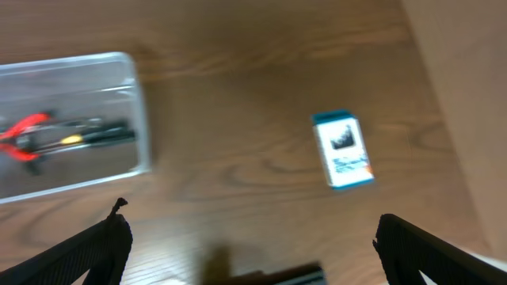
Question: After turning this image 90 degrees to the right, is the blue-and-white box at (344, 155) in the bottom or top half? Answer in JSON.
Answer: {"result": "bottom"}

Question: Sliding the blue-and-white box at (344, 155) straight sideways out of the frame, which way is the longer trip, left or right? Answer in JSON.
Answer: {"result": "left"}

